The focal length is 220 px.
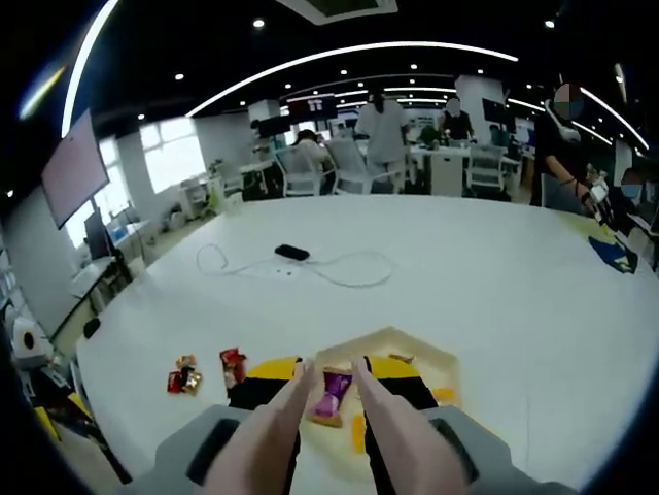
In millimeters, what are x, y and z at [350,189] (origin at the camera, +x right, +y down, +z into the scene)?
(151, -574, 1823)

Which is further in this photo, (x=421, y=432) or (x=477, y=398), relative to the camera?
(x=477, y=398)

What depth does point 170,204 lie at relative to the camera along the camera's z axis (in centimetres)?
389.5

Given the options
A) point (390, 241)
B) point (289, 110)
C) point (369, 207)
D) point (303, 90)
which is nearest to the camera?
point (390, 241)

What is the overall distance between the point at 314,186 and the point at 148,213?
408.4cm

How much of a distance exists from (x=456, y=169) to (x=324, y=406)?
2.677 metres

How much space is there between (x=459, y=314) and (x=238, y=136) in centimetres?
677.0

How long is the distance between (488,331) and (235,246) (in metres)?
0.739

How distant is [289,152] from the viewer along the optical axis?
6.437 feet

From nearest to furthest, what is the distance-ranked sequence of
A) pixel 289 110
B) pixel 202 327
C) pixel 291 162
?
pixel 202 327 → pixel 291 162 → pixel 289 110

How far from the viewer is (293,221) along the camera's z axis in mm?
794

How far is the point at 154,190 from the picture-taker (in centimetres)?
348.5

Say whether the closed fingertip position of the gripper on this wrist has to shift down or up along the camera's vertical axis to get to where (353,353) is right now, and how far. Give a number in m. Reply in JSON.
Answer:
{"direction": "down", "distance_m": 0.084}

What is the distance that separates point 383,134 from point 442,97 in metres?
4.617

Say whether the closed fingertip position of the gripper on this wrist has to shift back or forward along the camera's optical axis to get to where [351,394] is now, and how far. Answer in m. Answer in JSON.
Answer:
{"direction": "forward", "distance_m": 0.104}

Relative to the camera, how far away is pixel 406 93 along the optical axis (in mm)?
4488

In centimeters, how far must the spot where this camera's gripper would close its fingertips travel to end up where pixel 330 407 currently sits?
15.6

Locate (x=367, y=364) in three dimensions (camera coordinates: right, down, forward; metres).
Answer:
(0.016, 0.051, 0.093)

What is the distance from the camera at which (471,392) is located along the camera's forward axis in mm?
206

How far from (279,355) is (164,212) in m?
5.219

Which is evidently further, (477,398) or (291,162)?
(291,162)

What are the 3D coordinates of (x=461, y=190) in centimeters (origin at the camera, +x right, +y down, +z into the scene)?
(156.5, -79.6, 224.1)

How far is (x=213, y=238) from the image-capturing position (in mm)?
799

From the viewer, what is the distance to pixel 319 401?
0.227 metres

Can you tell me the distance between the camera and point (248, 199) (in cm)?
349.9

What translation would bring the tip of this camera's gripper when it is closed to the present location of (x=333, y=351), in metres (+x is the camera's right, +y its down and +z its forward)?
(-0.011, 0.077, 0.157)
